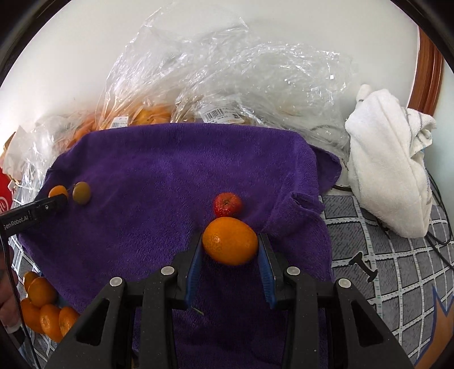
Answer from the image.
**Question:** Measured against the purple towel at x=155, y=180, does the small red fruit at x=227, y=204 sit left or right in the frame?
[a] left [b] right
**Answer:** b

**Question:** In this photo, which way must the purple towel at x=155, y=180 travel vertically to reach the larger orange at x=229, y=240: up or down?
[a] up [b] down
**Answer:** b

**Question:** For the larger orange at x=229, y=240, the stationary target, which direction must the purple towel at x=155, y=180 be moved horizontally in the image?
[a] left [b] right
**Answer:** b

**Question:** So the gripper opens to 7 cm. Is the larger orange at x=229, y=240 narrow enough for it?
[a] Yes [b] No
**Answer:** a

